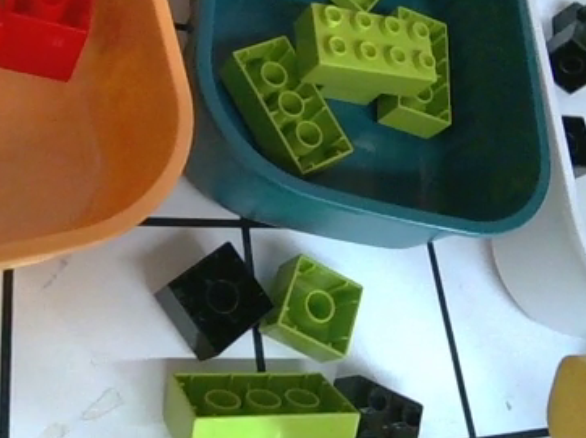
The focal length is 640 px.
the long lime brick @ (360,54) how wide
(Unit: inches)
Approximately 2.6 in

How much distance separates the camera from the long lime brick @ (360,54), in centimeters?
Approximately 28.3 cm

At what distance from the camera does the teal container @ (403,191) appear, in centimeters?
Approximately 32.0 cm

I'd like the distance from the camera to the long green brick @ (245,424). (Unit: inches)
Approximately 8.4 in

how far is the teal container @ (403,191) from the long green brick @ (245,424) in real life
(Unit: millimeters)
Approximately 152 mm

